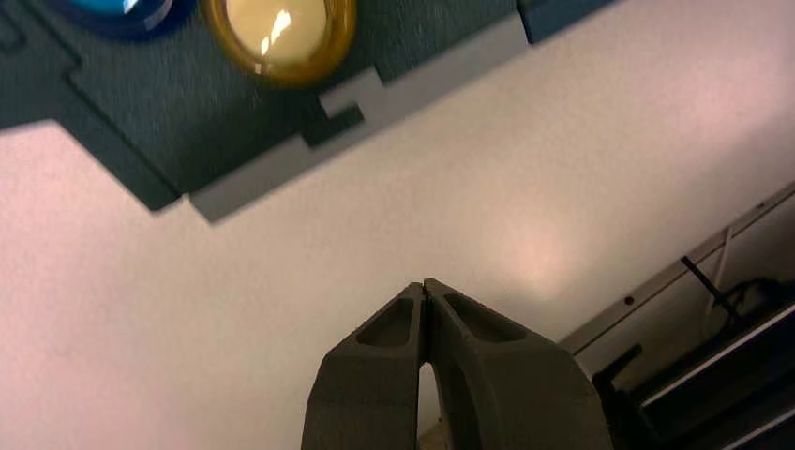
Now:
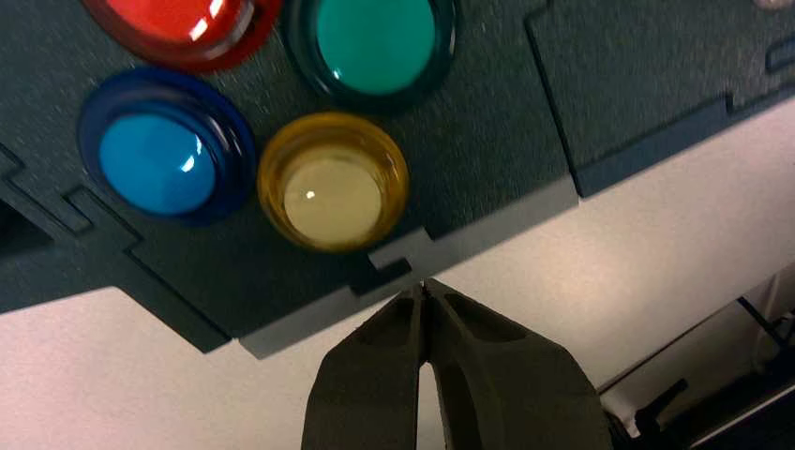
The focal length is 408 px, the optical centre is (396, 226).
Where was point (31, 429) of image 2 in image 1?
out of view
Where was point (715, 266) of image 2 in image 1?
[669, 219]
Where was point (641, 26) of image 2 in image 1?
out of view
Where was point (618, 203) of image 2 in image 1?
[577, 147]
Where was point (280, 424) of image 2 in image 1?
[239, 375]
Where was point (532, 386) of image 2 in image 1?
on the gripper
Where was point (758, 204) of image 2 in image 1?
[708, 156]
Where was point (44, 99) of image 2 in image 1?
out of view
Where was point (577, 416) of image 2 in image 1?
on the gripper
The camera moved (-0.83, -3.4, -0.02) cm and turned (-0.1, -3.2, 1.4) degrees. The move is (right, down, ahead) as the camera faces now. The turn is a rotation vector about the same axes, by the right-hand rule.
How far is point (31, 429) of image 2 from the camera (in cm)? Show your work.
Same point in image 1: out of view, so can't triangulate
Depth by eye ≈ 25.4 cm
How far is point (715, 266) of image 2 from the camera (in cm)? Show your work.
Same point in image 1: (669, 219)
Lens distortion: small
Corrected for the turn = (669, 219) rotated by (0.1, 3.2, -1.4) degrees = (703, 211)
Parallax in y = 211 − 266 = -55 px
Pixels from centre = 211 − 226 = -15 px
Depth = (focal length × move down − pixels from centre × move ahead) ÷ parallax = (408 × (-3.4) − (-15) × (-0.02)) ÷ (-55) = (-1387.2 − 0.3) ÷ (-55) = -1387.5 ÷ (-55) = 25.2 cm
